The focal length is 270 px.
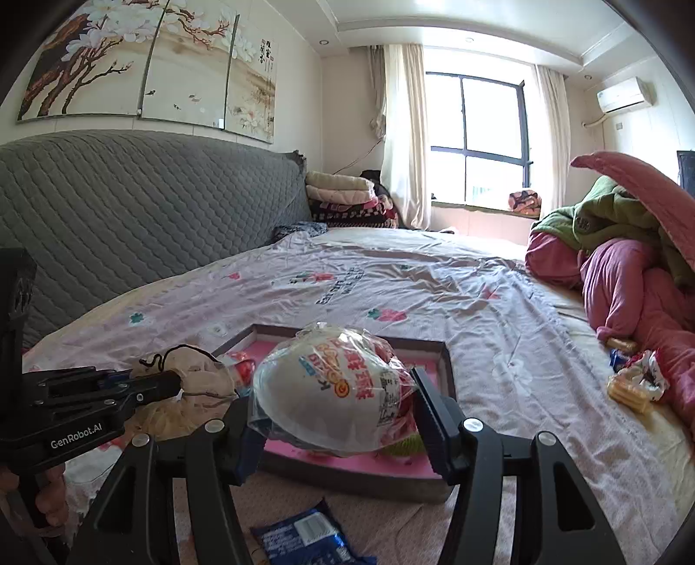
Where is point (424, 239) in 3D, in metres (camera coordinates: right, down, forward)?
(0.434, -0.352, 1.383)

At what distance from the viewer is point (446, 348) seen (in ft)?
1.08

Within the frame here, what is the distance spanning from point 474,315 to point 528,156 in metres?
3.58

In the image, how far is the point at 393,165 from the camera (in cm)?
242.5

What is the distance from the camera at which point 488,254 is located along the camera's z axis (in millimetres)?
966

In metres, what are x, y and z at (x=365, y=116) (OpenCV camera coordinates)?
(0.222, -2.032, 2.369)

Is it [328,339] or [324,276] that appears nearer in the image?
[328,339]

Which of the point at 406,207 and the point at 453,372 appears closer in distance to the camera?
the point at 453,372

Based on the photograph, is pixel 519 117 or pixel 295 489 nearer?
pixel 295 489

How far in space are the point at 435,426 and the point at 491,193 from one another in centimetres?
373.0

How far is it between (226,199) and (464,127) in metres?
3.25

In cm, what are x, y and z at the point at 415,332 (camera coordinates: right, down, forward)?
(12.2, 4.9, 45.4)

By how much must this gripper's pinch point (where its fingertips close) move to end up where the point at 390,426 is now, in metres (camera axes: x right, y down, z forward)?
(0.015, 0.007, -0.042)

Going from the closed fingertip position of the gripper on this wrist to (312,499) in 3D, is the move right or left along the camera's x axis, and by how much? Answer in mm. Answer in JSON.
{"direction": "left", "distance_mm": 27}

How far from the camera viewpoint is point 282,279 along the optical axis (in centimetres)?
68.2

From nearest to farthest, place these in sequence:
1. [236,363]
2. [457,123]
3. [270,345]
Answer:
[236,363] < [270,345] < [457,123]

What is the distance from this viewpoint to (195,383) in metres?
0.14

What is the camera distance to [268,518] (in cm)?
15.0

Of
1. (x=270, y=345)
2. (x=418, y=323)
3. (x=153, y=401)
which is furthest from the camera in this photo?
(x=418, y=323)

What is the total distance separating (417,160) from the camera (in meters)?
2.34

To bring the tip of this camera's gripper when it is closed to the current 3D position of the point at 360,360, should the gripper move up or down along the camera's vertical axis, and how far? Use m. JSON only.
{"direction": "up", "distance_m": 0.017}

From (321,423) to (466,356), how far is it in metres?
0.35

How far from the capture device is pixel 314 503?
0.546 ft

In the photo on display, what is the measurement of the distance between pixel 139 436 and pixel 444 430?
98mm

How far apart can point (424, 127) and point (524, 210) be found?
1385mm

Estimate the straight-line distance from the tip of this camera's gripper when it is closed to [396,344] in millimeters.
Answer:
252

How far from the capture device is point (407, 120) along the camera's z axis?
2.19 metres
